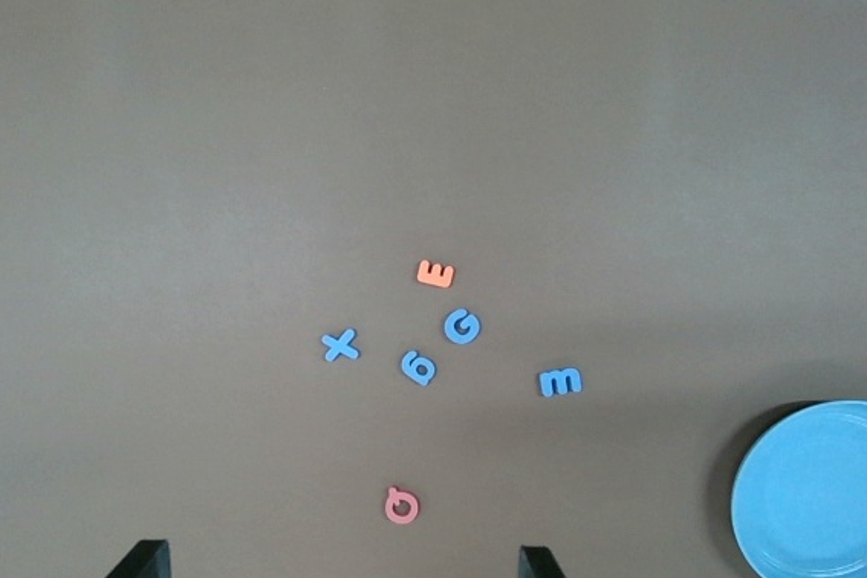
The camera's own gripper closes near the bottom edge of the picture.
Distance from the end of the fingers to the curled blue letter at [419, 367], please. 417 mm
